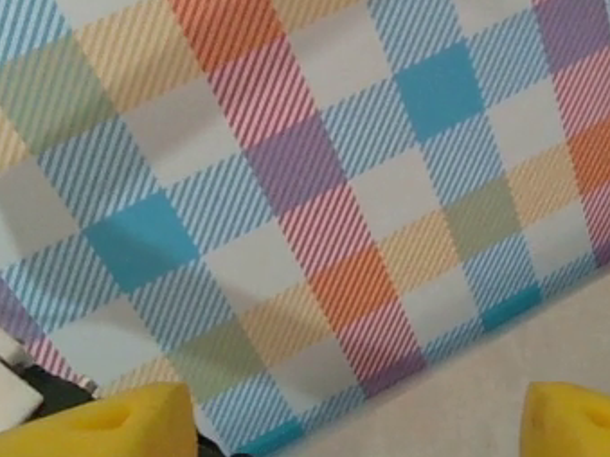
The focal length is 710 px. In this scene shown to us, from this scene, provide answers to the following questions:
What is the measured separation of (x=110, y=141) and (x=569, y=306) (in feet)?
1.81

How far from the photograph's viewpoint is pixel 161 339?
786mm

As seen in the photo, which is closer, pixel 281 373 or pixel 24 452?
pixel 24 452

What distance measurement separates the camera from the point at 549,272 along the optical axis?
2.980 ft

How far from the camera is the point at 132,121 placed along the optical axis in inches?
26.39

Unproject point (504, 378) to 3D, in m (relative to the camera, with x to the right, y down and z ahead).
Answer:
(0.222, 0.165, 0.792)

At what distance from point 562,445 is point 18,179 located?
26.06 inches

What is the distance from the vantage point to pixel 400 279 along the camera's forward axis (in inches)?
33.09

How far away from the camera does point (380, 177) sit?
770mm

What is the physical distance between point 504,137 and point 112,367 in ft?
1.64

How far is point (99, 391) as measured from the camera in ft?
2.60

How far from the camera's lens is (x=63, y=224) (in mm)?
698

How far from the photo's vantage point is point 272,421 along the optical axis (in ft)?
2.90

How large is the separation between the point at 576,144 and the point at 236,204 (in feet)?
1.36

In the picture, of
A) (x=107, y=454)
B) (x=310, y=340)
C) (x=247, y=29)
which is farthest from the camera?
(x=310, y=340)

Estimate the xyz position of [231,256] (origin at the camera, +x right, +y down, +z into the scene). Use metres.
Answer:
(-0.077, 0.028, 0.763)

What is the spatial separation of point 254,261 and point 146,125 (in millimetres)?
192

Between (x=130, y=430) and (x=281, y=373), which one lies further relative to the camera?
(x=281, y=373)

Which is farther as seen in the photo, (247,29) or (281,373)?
(281,373)

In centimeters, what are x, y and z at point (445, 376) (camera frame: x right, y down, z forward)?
(16.3, 16.9, 82.7)

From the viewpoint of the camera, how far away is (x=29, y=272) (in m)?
0.71

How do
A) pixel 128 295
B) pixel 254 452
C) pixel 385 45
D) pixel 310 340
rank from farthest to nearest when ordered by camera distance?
pixel 254 452, pixel 310 340, pixel 128 295, pixel 385 45

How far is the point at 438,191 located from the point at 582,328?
0.23 meters
